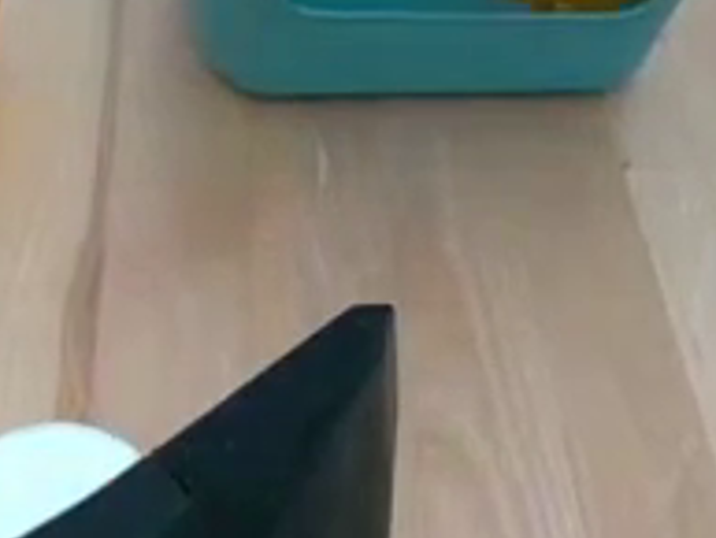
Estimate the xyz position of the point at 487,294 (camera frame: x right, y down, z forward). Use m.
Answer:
(0.044, 0.008, 0.402)

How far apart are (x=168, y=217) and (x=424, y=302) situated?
0.293 ft

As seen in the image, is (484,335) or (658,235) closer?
(484,335)

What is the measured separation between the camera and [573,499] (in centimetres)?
35.6

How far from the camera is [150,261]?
0.394m

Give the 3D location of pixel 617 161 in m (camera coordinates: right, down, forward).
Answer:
(0.099, -0.041, 0.451)

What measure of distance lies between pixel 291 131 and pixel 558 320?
0.393ft

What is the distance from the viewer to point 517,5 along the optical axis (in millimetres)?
492

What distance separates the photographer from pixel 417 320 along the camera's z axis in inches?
15.41

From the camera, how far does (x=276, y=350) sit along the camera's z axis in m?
0.378

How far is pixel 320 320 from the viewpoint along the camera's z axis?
0.387 metres

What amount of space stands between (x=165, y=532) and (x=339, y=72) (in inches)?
14.76

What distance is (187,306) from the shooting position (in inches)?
15.14

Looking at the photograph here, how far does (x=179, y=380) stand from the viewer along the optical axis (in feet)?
1.205

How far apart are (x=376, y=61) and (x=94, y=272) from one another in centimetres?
12.4

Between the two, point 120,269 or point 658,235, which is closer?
point 120,269

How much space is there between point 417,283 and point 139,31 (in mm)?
154

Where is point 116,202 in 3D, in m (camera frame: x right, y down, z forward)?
(-0.078, -0.023, 0.407)

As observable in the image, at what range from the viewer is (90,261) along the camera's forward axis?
0.392 metres
